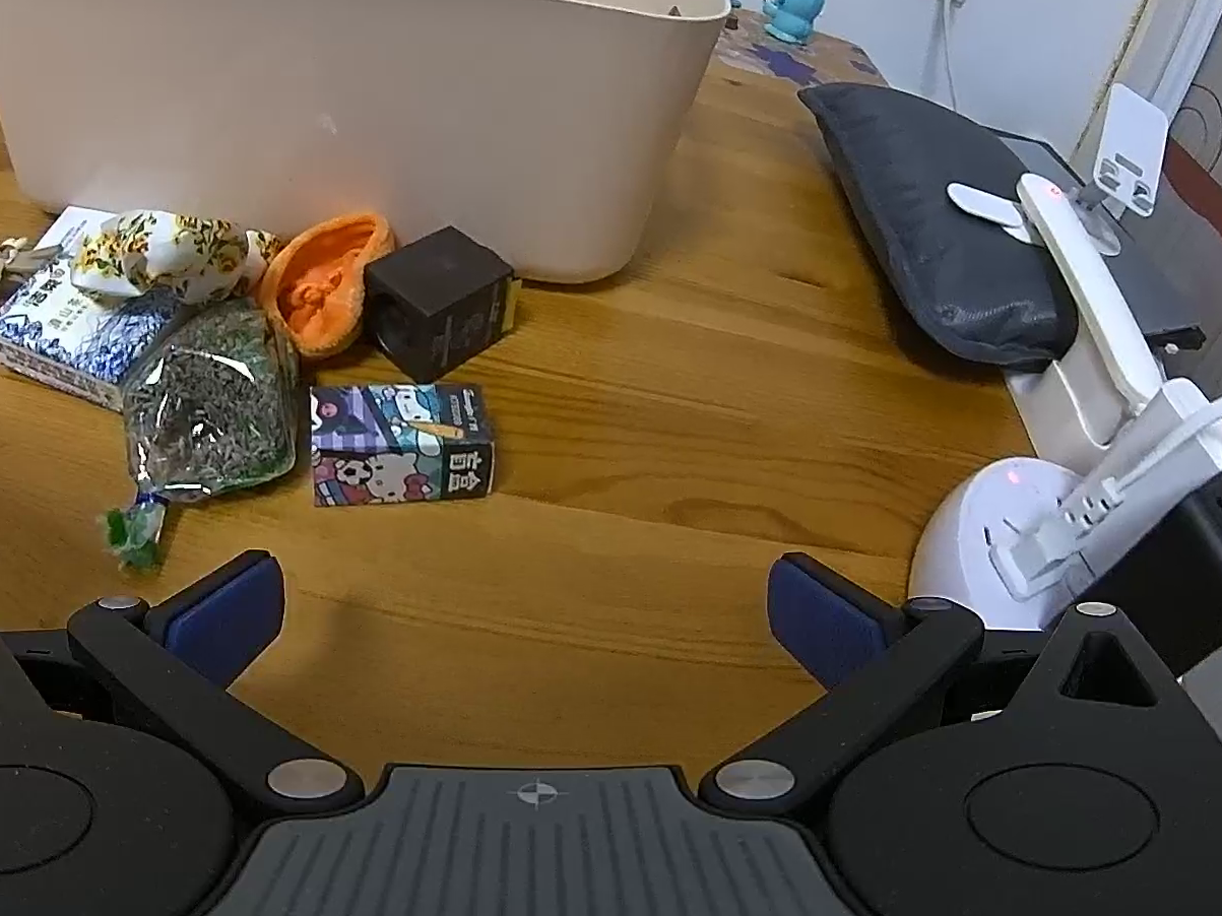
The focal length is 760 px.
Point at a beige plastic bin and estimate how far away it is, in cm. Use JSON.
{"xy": [338, 97], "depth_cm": 22.4}
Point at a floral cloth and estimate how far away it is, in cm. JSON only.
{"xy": [166, 255], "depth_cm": 18.9}
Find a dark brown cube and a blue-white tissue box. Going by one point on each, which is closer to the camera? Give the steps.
Dark brown cube: pixel (445, 306), depth ≈ 23.3 cm
Blue-white tissue box: pixel (74, 341), depth ≈ 20.8 cm
Comparison: 20.8 < 23.3
Closer: blue-white tissue box
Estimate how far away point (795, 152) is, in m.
0.438
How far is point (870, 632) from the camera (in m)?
0.095
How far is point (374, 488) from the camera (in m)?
0.210
